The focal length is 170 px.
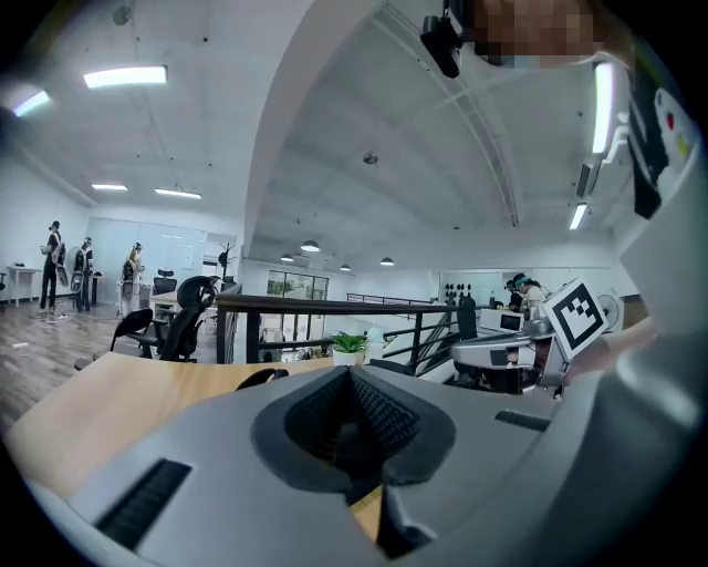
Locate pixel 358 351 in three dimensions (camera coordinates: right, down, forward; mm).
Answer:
(22, 281, 658)

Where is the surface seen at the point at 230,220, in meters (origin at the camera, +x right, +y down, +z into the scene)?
(-3.570, -1.826, 4.039)

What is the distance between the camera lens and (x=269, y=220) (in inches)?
216.57

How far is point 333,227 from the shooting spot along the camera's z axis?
20.039 feet

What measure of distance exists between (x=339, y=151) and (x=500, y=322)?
3.84 m

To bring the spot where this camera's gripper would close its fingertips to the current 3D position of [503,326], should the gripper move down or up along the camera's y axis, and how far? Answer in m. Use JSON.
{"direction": "down", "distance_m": 0.483}

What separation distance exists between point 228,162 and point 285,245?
464.8 centimetres

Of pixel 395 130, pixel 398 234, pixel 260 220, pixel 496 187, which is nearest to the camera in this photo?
pixel 395 130

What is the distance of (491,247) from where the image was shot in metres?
4.73

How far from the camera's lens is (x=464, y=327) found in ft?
5.25

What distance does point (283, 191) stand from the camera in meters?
4.01

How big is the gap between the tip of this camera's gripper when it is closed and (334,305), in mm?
884

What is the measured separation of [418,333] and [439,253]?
5534 mm

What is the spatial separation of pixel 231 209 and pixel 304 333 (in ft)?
25.87

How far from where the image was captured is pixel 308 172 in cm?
332.0

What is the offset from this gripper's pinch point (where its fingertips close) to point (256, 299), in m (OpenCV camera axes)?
(-0.472, 0.023, 0.617)

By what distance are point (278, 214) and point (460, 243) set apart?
6.53 metres

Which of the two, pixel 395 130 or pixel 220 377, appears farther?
pixel 395 130

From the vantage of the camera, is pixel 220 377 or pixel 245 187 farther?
pixel 245 187

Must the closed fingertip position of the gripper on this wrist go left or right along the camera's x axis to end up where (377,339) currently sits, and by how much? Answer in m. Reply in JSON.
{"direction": "right", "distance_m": 0.094}

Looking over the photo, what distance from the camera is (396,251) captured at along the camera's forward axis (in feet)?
23.36

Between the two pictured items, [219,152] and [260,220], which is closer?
[219,152]

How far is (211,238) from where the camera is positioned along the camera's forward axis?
3.91 meters

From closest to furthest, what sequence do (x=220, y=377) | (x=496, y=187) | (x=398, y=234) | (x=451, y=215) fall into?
(x=220, y=377) < (x=496, y=187) < (x=451, y=215) < (x=398, y=234)

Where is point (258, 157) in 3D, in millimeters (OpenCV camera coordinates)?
(-841, -1113, 1147)

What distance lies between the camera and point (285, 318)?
9177 millimetres

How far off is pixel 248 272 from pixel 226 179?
4.28m
